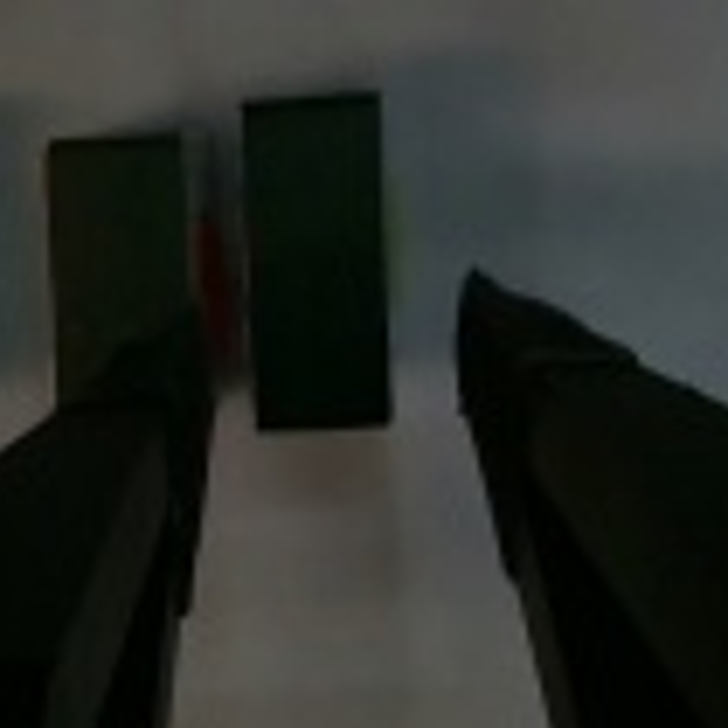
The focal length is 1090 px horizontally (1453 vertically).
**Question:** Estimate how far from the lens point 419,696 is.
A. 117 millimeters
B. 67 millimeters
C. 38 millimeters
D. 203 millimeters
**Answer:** D. 203 millimeters

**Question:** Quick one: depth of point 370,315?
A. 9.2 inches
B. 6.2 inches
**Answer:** B. 6.2 inches

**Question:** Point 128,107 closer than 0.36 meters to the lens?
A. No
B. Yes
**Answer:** B. Yes

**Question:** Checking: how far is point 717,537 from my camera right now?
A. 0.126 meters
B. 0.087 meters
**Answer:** B. 0.087 meters

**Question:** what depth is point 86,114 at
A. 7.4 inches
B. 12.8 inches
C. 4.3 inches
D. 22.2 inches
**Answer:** A. 7.4 inches

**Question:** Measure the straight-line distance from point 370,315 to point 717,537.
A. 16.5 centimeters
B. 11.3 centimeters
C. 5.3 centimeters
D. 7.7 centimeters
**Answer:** D. 7.7 centimeters

